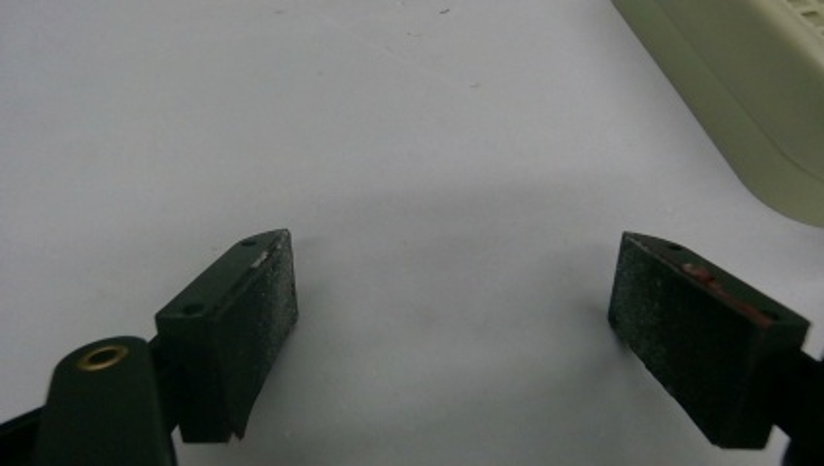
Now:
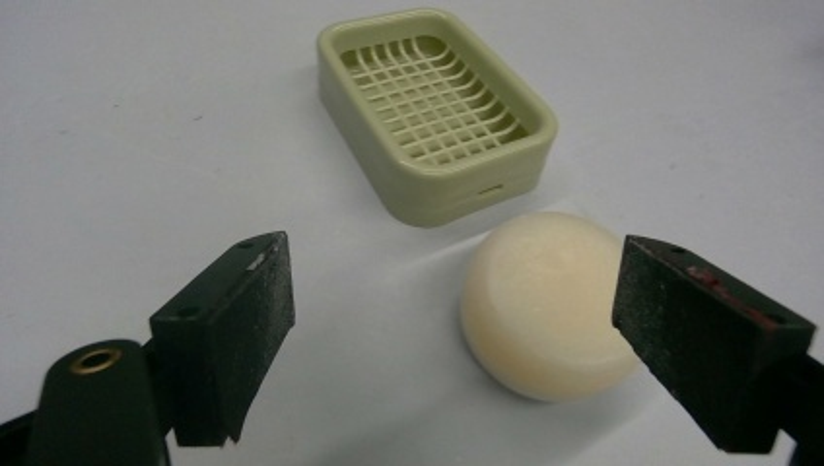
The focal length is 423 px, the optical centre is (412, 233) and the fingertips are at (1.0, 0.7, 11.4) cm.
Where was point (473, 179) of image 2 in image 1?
out of view
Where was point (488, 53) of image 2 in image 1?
out of view
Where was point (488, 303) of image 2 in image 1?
out of view
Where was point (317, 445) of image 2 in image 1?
out of view
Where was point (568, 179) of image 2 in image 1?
out of view
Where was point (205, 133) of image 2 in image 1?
[454, 31]
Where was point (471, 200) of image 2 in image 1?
out of view
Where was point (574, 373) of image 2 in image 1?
out of view
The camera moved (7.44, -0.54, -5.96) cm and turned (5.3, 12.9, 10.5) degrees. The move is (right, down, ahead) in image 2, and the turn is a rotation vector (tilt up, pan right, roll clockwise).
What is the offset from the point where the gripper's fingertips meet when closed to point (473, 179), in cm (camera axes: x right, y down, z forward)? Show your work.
Match in image 1: out of view, so can't triangulate
Depth by eye: about 18.1 cm
Right of the camera = (x - centre x) * depth / focal length = (473 - 412) * 18.1 / 423 = 2.6 cm
Down from the camera = (y - centre y) * depth / focal length = (179 - 233) * 18.1 / 423 = -2.3 cm
From the fingertips = (right, down, depth) - fingertips = (2.6, -2.3, 18.1) - (1.0, 0.7, 11.4) = (1.6, -3.0, 6.7) cm
If I closed now, would that point be between the fingertips? no
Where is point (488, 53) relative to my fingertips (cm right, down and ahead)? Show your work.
Match in image 1: out of view, so can't triangulate
Depth by eye: about 22.1 cm
Right of the camera = (x - centre x) * depth / focal length = (488 - 412) * 22.1 / 423 = 4.0 cm
Down from the camera = (y - centre y) * depth / focal length = (53 - 233) * 22.1 / 423 = -9.4 cm
From the fingertips = (right, down, depth) - fingertips = (4.0, -9.4, 22.1) - (1.0, 0.7, 11.4) = (3.0, -10.1, 10.7) cm
If I closed now, would that point be between the fingertips? no
